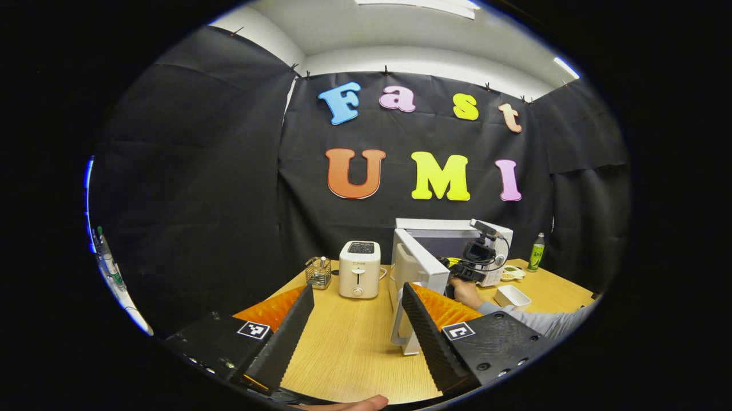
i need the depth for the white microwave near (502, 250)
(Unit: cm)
I'd say 45.2cm.
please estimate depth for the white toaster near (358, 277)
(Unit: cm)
It's roughly 46.9cm from the lens.
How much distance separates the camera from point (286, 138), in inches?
Approximately 33.8in.
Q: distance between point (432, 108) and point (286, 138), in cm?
approx 85.3cm
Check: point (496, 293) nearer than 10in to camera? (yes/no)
no
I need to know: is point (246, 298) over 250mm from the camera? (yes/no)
yes
